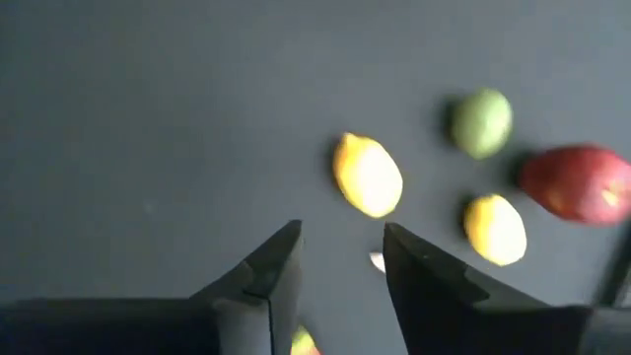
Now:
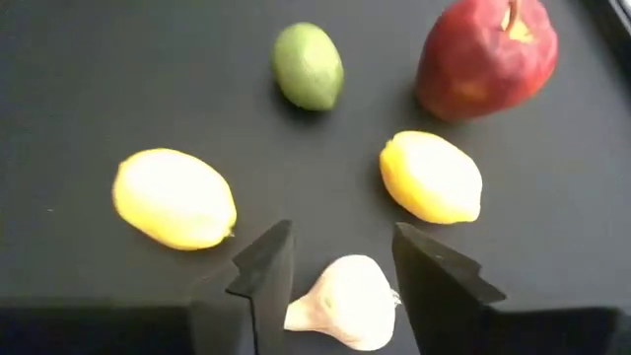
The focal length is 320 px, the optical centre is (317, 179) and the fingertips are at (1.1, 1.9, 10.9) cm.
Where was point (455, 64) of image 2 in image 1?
[562, 183]
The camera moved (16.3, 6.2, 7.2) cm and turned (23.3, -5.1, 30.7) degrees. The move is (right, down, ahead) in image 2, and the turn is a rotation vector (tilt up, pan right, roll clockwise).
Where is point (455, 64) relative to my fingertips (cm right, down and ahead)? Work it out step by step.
Same point in image 1: (562, 183)
Lens distortion: small
Without the rotation = (562, 183) rotated by (-23.3, 5.1, -30.7) degrees = (610, 169)
Disparity in x = 610 - 455 = 155 px
Pixels from centre = 610 - 317 = 293 px
Depth = (focal length * move right - pixels from centre * move ahead) / disparity = (320 * 16.3 - 293 * 7.2) / 155 = (5216 - 2109.6) / 155 = 3106.4 / 155 = 20.0 cm
Right of the camera ~ 8.8 cm
Down from the camera ~ -7.3 cm
Offset = (right, down, depth) - fingertips = (8.8, -7.3, 20.0) - (1.1, 1.9, 10.9) = (7.7, -9.2, 9.1) cm
Is that point where the fingertips would close? no
